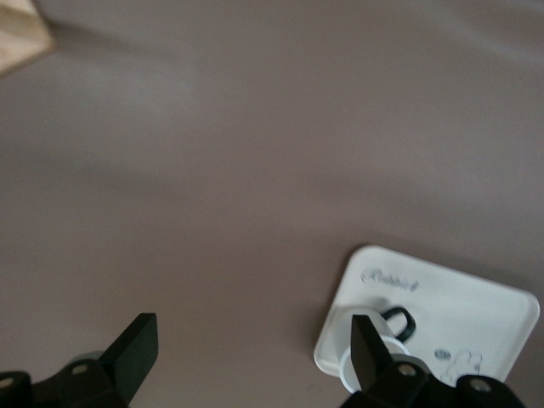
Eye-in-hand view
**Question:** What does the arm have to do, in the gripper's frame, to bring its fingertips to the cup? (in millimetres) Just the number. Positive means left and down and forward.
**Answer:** [-162, 129, 243]

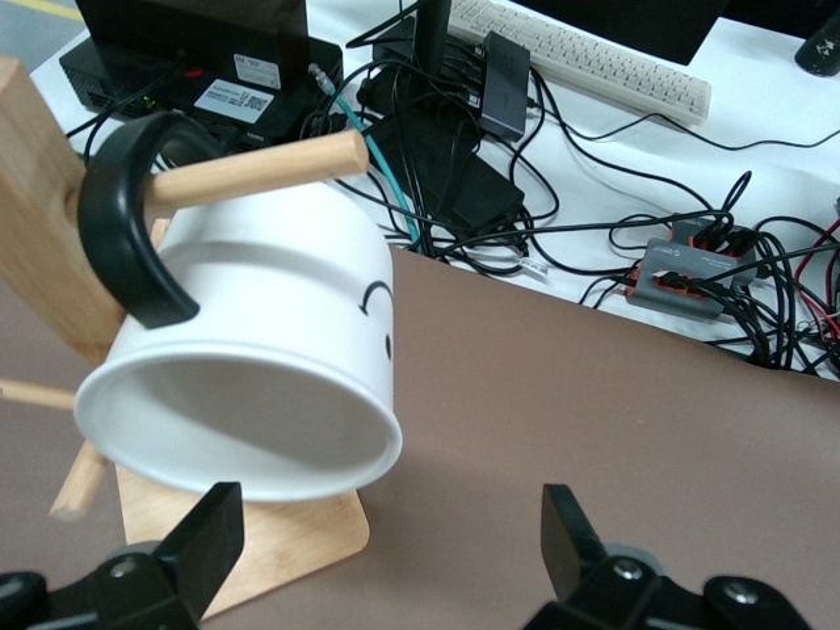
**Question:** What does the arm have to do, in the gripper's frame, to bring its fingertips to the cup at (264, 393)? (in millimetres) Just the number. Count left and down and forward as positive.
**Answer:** [47, -34, 21]

